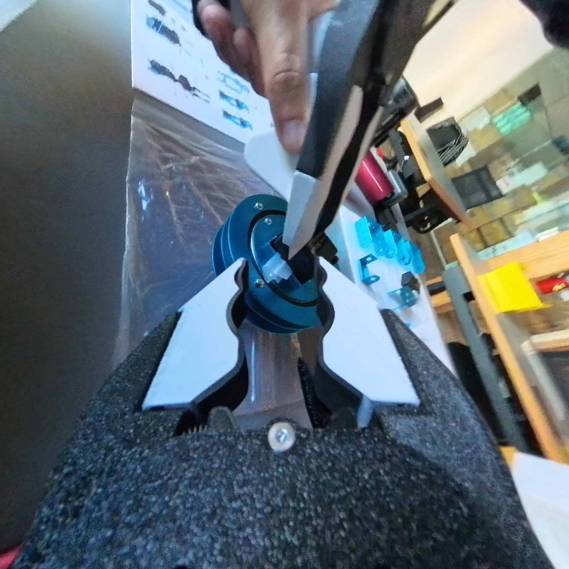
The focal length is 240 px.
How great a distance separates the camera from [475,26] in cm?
432.8

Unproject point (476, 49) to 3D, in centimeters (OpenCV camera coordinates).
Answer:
(342.8, -420.6, 426.4)

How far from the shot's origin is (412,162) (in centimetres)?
152.6

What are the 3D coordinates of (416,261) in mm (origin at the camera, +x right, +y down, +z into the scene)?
(319, -56, 579)

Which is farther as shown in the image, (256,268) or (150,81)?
(150,81)

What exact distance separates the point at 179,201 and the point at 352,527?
0.859 feet

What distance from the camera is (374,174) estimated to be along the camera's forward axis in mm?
535

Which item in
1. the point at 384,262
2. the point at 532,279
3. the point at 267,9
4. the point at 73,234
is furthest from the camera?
the point at 532,279

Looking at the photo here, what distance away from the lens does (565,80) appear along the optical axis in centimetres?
331.6

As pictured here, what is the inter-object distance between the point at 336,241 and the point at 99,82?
0.347 meters

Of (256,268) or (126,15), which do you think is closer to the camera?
(256,268)

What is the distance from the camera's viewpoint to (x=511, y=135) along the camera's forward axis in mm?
3648

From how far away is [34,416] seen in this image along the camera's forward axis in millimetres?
129

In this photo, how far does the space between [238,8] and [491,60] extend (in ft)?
20.985

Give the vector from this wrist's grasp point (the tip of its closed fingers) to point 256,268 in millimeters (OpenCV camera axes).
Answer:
(-20, 3, 21)

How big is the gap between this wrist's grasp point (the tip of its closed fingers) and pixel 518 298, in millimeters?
1389

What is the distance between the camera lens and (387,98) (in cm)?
15.5

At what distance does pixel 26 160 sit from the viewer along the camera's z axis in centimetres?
17.1

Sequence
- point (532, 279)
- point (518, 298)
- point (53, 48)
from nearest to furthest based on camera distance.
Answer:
point (53, 48)
point (518, 298)
point (532, 279)

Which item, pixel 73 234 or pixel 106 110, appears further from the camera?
pixel 106 110

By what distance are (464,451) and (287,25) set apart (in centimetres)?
16.4

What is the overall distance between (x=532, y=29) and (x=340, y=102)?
6504 millimetres

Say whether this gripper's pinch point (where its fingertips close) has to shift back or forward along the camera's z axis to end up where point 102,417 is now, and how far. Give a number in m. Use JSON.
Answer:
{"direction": "back", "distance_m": 0.094}

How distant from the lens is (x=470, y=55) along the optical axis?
169.73 inches

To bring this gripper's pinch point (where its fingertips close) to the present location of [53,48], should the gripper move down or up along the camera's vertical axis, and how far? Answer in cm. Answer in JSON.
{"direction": "up", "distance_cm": 19.9}

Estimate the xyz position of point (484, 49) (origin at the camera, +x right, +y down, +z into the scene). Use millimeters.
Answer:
(3483, -4075, 4148)

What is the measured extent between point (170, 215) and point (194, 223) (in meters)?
0.023
